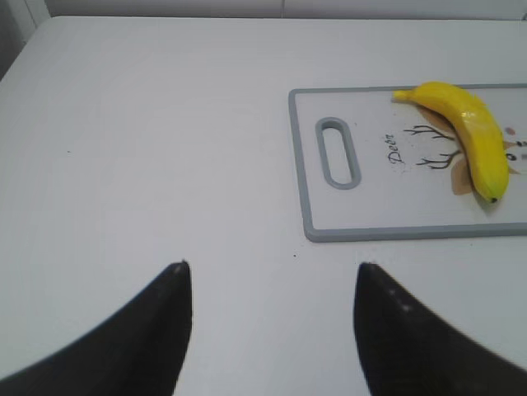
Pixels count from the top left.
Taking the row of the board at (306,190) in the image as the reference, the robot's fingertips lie below it.
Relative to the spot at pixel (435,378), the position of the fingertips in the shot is higher.
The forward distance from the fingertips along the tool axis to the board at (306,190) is 11.7 in.
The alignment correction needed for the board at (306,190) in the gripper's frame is 1.6 in right and 3.2 in down.
